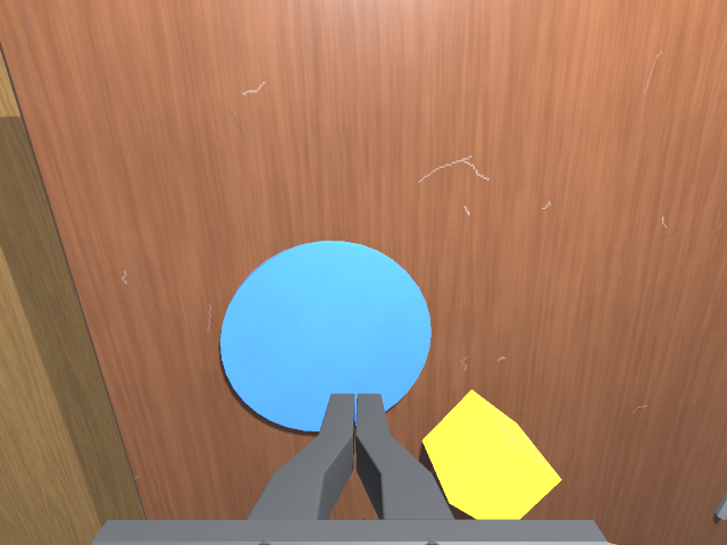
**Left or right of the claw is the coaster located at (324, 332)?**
Left.

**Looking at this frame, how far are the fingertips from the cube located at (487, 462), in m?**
0.072 metres.

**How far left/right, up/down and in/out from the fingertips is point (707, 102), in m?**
0.158 metres to the right, 0.113 metres up, 0.067 metres forward.

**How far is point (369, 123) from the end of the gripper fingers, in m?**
0.110 metres.

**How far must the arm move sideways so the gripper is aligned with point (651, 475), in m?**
0.189 metres to the right.

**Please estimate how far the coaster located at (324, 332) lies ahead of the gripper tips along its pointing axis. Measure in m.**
0.038 metres.

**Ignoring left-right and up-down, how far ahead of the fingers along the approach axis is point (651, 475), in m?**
0.085 metres.

